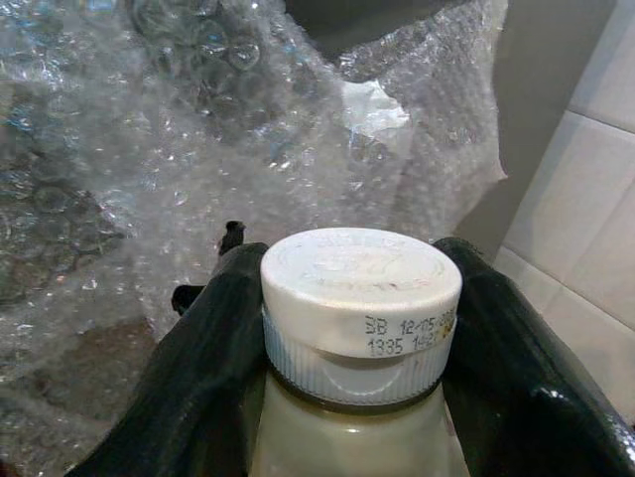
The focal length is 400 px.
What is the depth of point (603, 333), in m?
0.547
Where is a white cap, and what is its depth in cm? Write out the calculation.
Position in the image: (353, 293)
Edges: (265, 317), (454, 317)
Size in the image = 454 - 265 = 189 px
Actual size: about 3.1 cm
Distance from the camera = focal length * actual size / size in the image = 400 * 3.1 / 189 = 6.6 cm
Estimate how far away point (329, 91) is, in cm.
17.1
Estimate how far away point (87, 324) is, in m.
0.166
